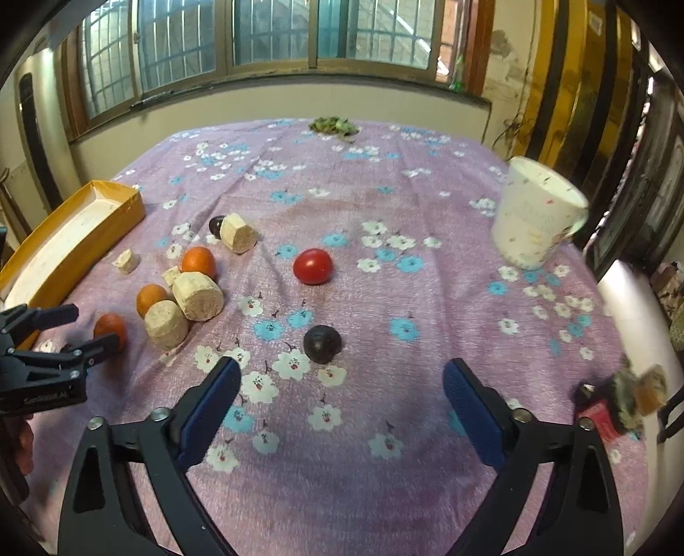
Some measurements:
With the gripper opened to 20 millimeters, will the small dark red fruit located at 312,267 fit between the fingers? No.
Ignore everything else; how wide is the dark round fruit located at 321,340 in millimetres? 25
